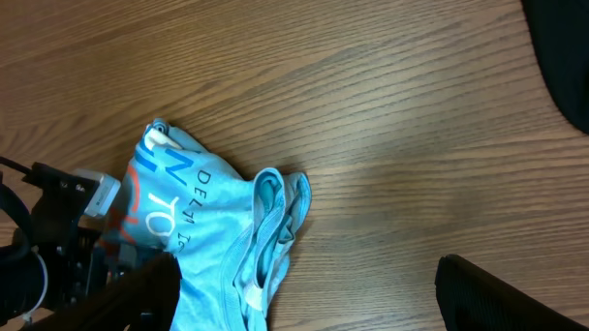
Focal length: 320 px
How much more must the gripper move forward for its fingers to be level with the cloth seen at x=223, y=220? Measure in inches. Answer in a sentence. To be level with the cloth seen at x=223, y=220, the gripper must still advance 7.2 inches.
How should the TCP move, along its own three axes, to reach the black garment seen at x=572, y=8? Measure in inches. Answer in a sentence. The TCP reaches the black garment seen at x=572, y=8 after a tool-frame translation of 9.0 inches to the right, 3.0 inches up and 9.0 inches forward.
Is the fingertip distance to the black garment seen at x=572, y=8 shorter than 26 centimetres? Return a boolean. false
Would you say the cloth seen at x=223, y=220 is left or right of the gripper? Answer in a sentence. To reach the cloth seen at x=223, y=220, the hand has to go left.
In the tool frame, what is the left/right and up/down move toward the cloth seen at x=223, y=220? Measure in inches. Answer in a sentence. In the gripper's own frame, pointing the fingers straight at the cloth seen at x=223, y=220 calls for a shift of 3.3 inches to the left and 4.5 inches down.
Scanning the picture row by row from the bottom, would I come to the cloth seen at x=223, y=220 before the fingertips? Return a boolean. False.
